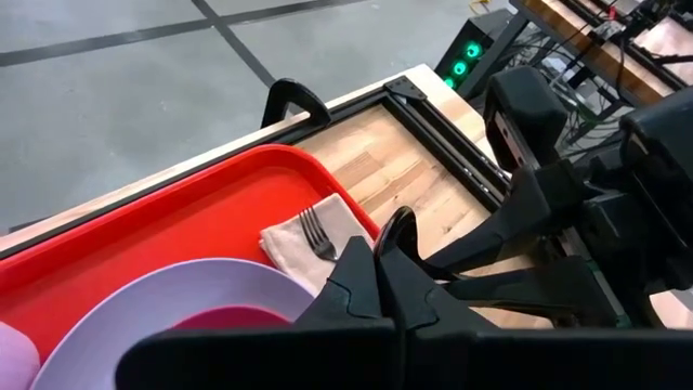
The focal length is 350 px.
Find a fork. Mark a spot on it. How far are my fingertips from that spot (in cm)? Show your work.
Where the fingertips would meet: pixel (381, 260), depth ≈ 11.0 cm
Fork: pixel (315, 232), depth ≈ 41.4 cm
Ahead = object depth − fingertip depth = 41.4 − 11.0 = 30.4 cm
Right of the fingertips ≈ -4.9 cm
Down from the fingertips ≈ 2.0 cm
Distance = √(ahead² + right² + down²) = √(30.4² + (-4.9)² + 2.0²) = 30.9 cm
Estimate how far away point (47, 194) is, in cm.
114.0
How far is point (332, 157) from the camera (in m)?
0.50
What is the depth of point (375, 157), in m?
0.53
